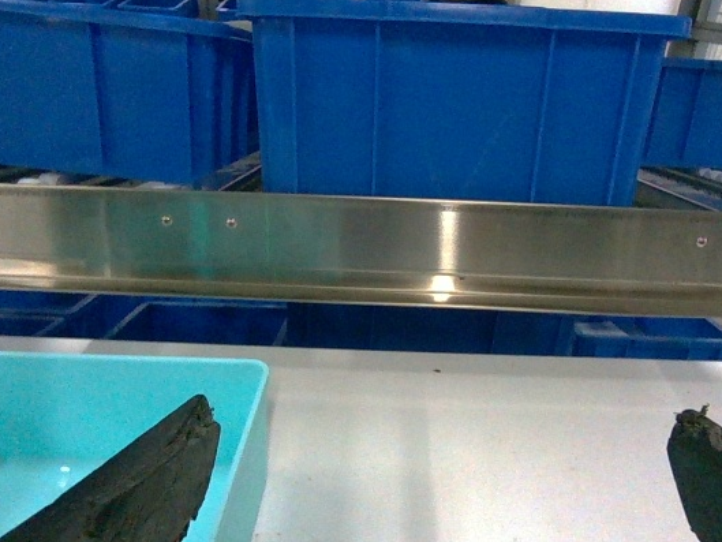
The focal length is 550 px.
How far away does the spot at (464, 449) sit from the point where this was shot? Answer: around 0.450 meters
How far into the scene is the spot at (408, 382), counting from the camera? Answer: around 0.525 meters
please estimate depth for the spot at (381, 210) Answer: around 0.464 meters
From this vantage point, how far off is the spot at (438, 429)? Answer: around 0.471 meters
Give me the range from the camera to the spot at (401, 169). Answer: around 0.467 meters
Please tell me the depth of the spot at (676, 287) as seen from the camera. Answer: around 0.485 meters
